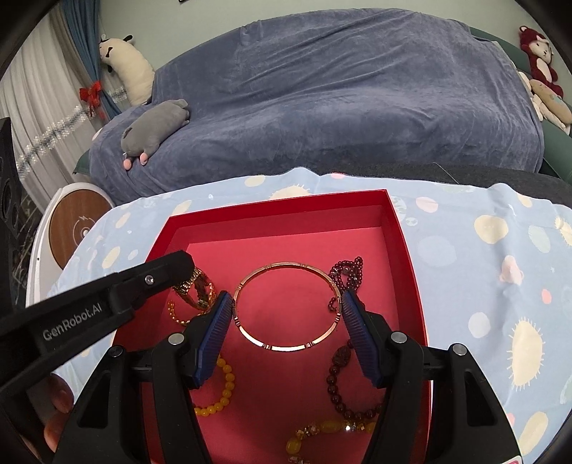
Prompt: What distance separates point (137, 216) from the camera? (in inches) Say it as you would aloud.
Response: Fifteen inches.

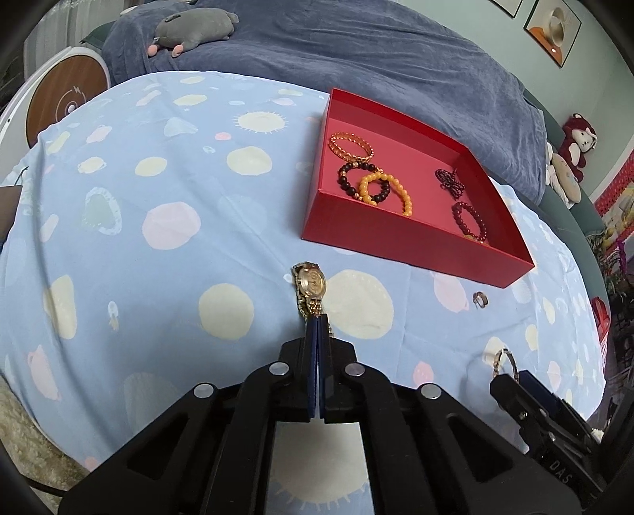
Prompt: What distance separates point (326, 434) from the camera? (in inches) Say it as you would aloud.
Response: Four inches.

